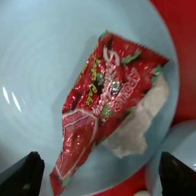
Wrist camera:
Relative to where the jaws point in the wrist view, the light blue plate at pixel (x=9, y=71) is 2.8 cm up.
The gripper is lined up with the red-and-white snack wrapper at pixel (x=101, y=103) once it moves 0.1 cm right and 1.3 cm up.
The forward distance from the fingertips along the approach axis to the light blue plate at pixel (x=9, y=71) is 7.0 cm.
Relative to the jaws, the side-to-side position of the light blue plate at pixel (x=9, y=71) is 7.6 cm left.
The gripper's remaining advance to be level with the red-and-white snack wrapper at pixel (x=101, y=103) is 4.2 cm.
